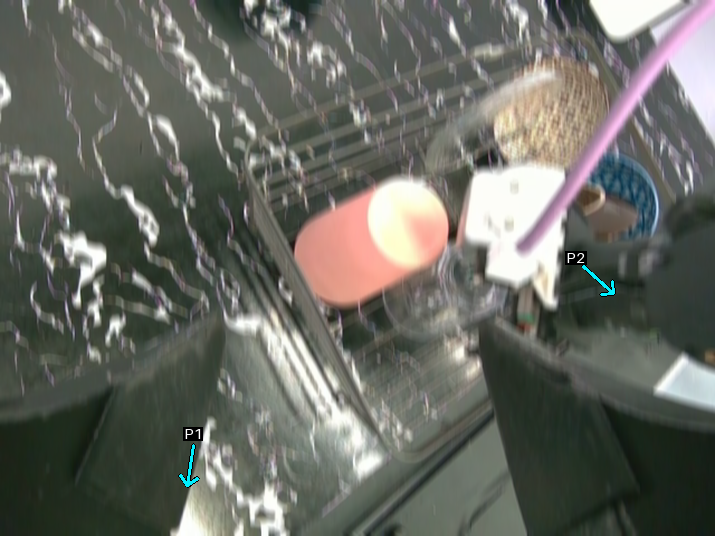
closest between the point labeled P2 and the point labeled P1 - The point labeled P1.
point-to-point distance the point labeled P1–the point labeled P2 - 23.0 cm.
